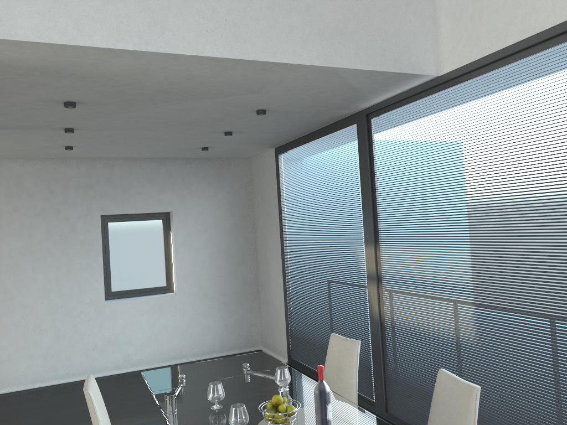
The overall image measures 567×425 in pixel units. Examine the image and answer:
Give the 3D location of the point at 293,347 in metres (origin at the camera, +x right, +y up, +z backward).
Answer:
(0.12, -1.63, -5.94)

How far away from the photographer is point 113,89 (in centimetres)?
328

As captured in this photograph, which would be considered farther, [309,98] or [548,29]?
[309,98]

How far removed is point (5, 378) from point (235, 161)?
385cm

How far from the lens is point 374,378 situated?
14.3 feet

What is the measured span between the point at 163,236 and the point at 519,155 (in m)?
4.88

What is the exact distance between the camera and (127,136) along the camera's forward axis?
4.87 metres

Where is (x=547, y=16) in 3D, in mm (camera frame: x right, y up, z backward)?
(1434, 1067, -2668)

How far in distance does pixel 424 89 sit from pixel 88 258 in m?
4.50

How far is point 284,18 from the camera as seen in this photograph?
2.98 m

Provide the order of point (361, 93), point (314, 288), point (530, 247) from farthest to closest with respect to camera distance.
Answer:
point (314, 288)
point (361, 93)
point (530, 247)

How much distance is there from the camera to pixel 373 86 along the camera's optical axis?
142 inches

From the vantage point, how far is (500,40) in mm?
2959

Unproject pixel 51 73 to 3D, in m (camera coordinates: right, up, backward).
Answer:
(-1.37, 0.82, -2.90)

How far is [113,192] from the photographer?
624 centimetres

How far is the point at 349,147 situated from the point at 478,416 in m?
2.48

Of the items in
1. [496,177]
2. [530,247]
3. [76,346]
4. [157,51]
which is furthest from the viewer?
[76,346]

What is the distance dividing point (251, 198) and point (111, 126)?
287cm

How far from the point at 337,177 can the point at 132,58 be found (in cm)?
255

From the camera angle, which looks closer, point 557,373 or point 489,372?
point 557,373

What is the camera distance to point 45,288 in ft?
19.3

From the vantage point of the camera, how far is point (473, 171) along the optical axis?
3.24m

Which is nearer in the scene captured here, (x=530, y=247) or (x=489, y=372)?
(x=530, y=247)
